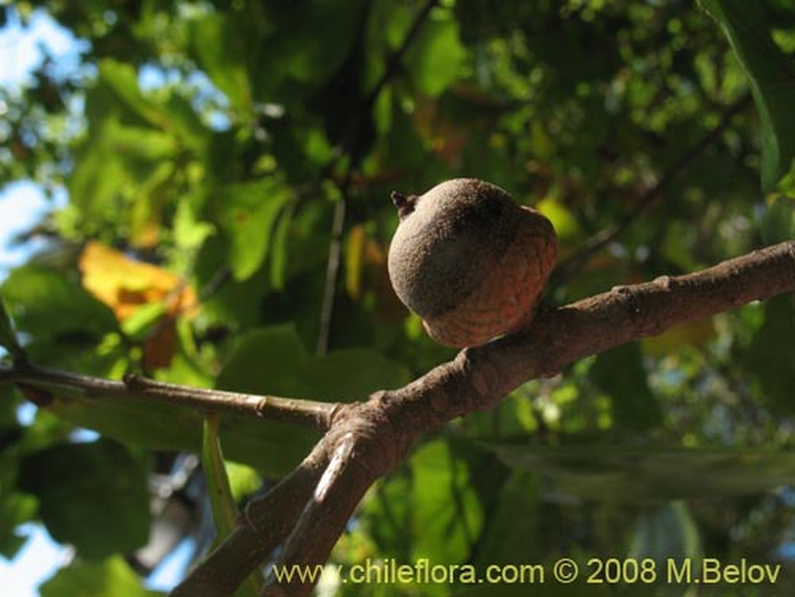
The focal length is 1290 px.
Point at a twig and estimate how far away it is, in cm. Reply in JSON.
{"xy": [643, 201], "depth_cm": 29.1}
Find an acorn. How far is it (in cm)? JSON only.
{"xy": [469, 260], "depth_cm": 16.3}
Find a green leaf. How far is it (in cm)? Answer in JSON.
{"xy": [252, 376], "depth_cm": 21.0}
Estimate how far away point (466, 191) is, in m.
0.166
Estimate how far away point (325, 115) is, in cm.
30.2
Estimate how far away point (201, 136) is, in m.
0.318
